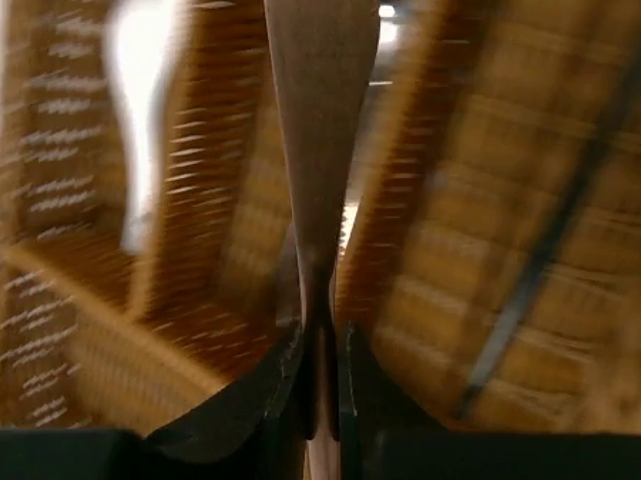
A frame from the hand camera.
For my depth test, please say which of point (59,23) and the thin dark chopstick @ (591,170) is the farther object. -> point (59,23)
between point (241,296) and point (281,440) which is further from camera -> point (241,296)
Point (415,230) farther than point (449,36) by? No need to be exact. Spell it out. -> five centimetres
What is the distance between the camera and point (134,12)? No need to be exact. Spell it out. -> twenty-six centimetres
